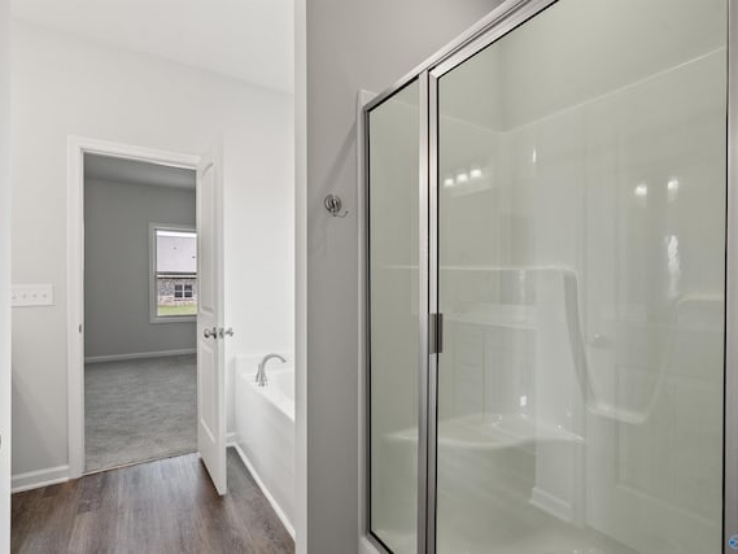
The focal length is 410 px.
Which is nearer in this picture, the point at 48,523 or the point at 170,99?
the point at 48,523

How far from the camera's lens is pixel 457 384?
119 cm

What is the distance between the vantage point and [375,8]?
1.58 metres

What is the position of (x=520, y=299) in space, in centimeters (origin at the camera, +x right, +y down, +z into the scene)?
(38, 5, 102)

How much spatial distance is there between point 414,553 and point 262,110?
307 centimetres

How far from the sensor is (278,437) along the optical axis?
214 centimetres

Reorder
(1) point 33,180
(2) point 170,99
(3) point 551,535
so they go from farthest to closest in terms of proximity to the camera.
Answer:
(2) point 170,99 > (1) point 33,180 > (3) point 551,535

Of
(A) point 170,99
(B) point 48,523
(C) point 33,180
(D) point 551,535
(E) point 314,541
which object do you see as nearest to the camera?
(D) point 551,535

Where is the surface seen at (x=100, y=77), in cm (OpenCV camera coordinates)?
(-173, -128, 262)

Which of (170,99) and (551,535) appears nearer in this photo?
(551,535)

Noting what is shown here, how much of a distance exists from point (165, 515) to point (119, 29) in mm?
2827

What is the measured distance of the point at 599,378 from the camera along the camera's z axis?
2.84ft

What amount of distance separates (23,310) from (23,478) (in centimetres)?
96

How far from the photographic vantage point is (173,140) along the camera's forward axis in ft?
9.35

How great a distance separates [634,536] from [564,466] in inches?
6.6

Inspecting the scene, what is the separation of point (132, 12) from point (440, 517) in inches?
118

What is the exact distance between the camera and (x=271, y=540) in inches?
75.4

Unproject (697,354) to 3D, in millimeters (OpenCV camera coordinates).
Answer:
(566, 134, 709)

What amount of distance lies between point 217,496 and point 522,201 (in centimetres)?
226

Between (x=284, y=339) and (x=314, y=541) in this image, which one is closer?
(x=314, y=541)

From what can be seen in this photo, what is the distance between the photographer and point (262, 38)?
8.76 ft

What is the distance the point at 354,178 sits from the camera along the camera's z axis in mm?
1568

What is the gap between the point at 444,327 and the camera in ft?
4.04
